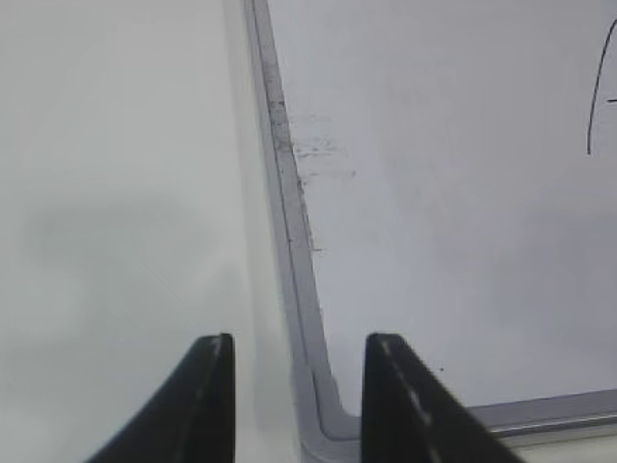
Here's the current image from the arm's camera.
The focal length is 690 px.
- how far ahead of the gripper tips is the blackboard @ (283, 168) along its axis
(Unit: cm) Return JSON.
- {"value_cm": 28.8}
